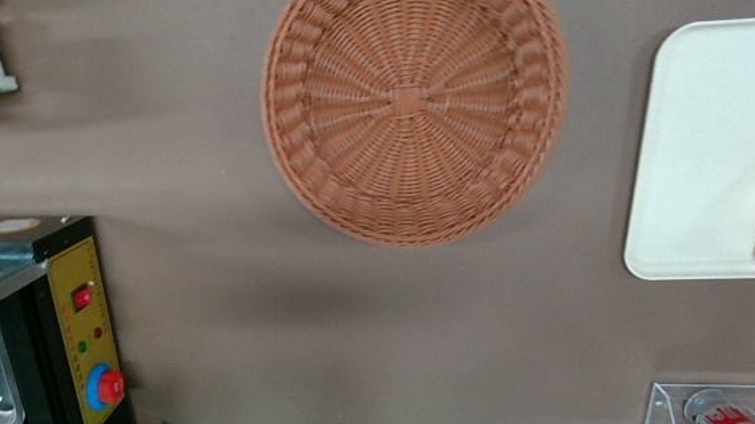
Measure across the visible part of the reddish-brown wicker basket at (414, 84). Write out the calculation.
Physical size ≈ 28.7 cm
Opposite edges: (263, 101), (565, 101)
Size in the image = 565 - 263 = 302 px
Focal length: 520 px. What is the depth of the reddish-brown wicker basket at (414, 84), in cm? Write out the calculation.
Depth = focal length × physical size / size in the image = 520 × 28.7 / 302 = 49.4 cm
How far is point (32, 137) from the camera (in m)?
0.597
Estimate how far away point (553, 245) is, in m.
0.589
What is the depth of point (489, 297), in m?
0.620
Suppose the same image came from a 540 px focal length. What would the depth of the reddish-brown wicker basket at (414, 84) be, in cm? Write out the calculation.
Depth = focal length × physical size / size in the image = 540 × 28.7 / 302 = 51.3 cm
